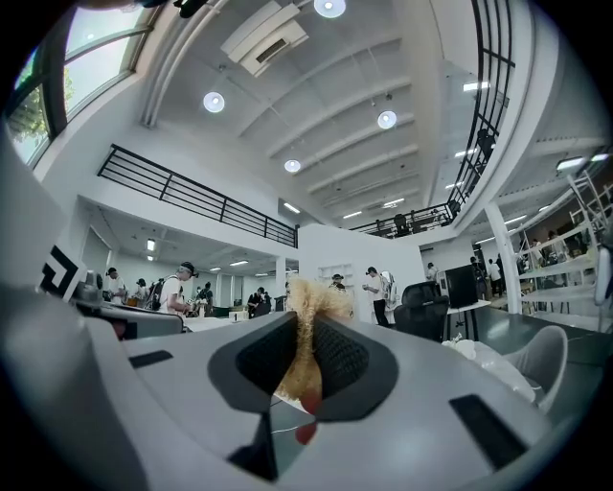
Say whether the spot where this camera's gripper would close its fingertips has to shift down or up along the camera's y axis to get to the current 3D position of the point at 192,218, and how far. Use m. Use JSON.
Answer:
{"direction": "up", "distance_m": 0.531}

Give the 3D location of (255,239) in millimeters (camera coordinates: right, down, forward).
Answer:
(-1423, -39, 3880)

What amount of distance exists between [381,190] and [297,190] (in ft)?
13.372

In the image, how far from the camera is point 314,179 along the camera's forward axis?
20.256 feet

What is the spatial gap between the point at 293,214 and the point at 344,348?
21.376 ft

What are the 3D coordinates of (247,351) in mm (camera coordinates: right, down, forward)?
(-28, 53, 56)

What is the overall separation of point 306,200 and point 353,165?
2608 mm

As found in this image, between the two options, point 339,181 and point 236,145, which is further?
point 339,181

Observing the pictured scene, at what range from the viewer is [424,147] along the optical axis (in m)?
3.824

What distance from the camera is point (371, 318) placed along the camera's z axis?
3.333 metres

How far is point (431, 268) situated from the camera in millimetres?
3970

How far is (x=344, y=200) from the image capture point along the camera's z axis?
699.9 centimetres

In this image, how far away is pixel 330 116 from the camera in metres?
3.605

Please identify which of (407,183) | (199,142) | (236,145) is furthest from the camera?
(407,183)

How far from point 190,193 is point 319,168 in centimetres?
476.9

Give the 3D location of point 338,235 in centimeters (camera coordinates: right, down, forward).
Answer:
(103.2, -16.8, 453.0)

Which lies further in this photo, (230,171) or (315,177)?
(315,177)

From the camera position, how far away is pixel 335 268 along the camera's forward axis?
13.927 ft

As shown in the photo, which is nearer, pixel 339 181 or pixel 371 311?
pixel 371 311

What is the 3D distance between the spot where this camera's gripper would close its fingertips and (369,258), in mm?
4172

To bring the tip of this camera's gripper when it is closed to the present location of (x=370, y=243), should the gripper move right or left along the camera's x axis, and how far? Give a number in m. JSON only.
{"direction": "right", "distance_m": 1.861}

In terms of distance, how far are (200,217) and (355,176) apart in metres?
5.929

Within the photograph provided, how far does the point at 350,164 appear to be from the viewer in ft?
17.900

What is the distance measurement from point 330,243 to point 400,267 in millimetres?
2178

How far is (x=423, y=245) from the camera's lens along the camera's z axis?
427.3cm

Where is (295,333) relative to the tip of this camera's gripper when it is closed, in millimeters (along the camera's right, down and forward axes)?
(-1, 16, -10)

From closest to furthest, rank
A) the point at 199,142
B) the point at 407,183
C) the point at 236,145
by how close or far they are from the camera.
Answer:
the point at 199,142 → the point at 236,145 → the point at 407,183
